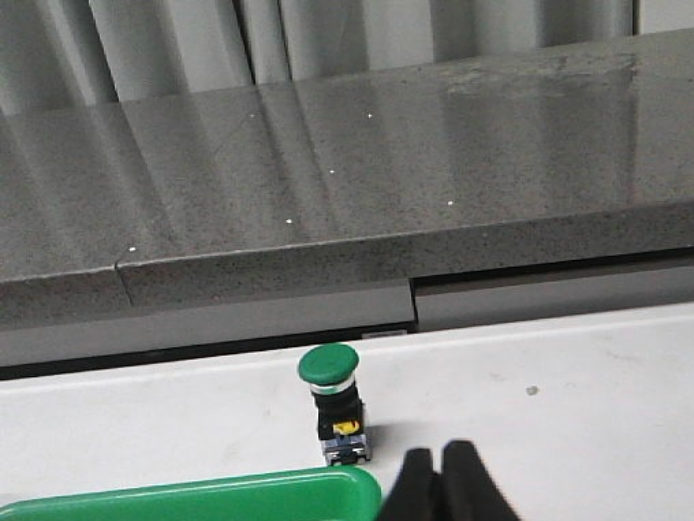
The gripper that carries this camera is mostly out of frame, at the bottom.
[INFO] the green cap L-R distance from jaws: 69 mm left
[INFO] forward reach from the gripper tips to the green cap: 283 mm
